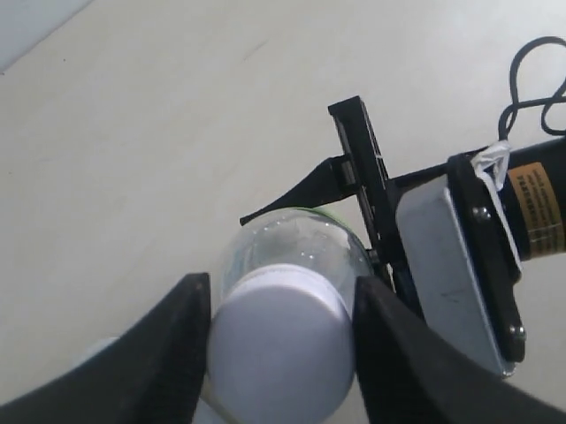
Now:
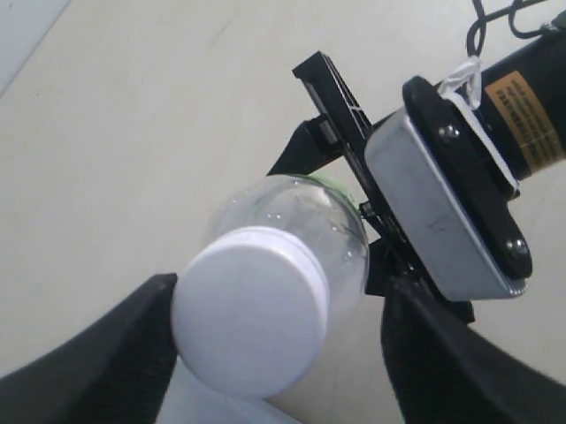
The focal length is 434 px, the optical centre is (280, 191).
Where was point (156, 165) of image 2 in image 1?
[161, 158]
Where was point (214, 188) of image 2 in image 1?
[214, 193]
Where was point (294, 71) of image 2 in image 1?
[329, 107]
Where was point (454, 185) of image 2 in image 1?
[476, 264]
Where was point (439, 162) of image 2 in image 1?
[468, 240]
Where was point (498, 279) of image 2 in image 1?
[496, 359]
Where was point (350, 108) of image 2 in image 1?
[376, 156]
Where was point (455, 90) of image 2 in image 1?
[485, 169]
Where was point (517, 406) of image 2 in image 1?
on the gripper
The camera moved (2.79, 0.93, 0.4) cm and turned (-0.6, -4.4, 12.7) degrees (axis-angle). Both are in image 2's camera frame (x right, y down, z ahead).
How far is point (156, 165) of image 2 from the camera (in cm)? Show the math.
In image 1: (161, 158)
Lens distortion: small
With the camera's turn undone = (161, 158) rotated by (0.6, 4.4, -12.7) degrees = (191, 177)
Parallax in x = 191 − 156 = 35 px
Pixels from centre = 191 − 280 = -89 px
Depth = (focal length × move right − pixels from centre × move ahead) ÷ parallax = (434 × 2.79 − (-89) × 0.4) ÷ 35 = (1210.86 − (-35.6)) ÷ 35 = 1246.46 ÷ 35 = 35.6 cm
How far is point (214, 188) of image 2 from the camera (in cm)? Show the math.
In image 1: (214, 193)
Lens distortion: small
With the camera's turn undone = (214, 193) rotated by (0.6, 4.4, -12.7) degrees = (249, 199)
Parallax in x = 249 − 214 = 35 px
Pixels from centre = 249 − 280 = -31 px
Depth = (focal length × move right − pixels from centre × move ahead) ÷ parallax = (434 × 2.79 − (-31) × 0.4) ÷ 35 = (1210.86 − (-12.4)) ÷ 35 = 1223.26 ÷ 35 = 35.0 cm
